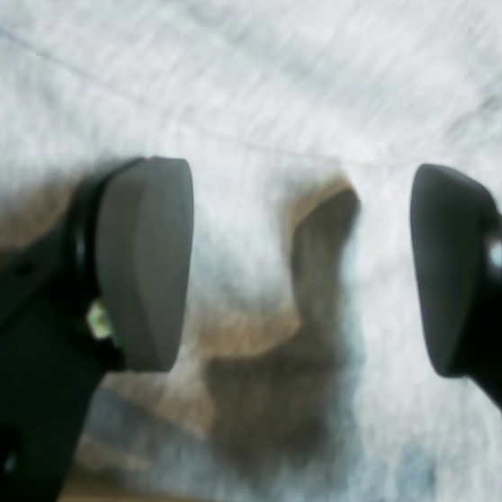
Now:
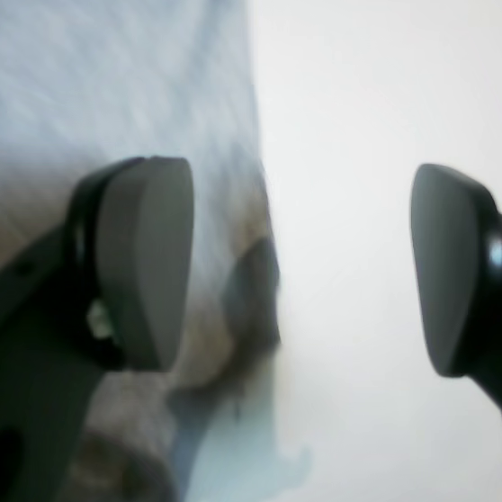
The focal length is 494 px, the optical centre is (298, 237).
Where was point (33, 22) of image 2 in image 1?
out of view
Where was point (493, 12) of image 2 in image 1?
out of view
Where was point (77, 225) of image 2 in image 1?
on the gripper
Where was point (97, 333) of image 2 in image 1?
on the gripper
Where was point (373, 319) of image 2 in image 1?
out of view
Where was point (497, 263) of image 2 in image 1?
on the gripper
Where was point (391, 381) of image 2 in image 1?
out of view
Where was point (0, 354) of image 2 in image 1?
on the gripper
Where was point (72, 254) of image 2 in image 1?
on the gripper
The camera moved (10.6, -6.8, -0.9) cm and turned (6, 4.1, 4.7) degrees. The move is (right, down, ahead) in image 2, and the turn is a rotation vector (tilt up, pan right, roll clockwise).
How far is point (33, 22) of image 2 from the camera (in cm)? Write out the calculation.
Same point in image 1: out of view, so can't triangulate
Depth by eye ≈ 15.4 cm
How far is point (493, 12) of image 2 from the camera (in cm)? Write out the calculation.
Same point in image 1: out of view, so can't triangulate
Depth by eye ≈ 24.1 cm
